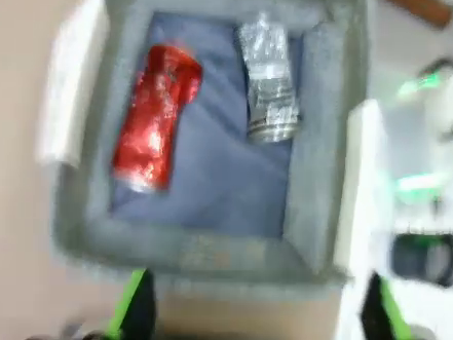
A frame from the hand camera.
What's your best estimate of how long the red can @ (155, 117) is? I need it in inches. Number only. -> 5.1
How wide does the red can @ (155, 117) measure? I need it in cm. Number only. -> 4.2
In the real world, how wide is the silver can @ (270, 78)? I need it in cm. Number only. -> 4.2
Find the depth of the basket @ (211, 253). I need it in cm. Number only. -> 31.6
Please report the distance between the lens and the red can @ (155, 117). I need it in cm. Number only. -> 29.2
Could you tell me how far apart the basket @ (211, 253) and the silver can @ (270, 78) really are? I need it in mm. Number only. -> 165
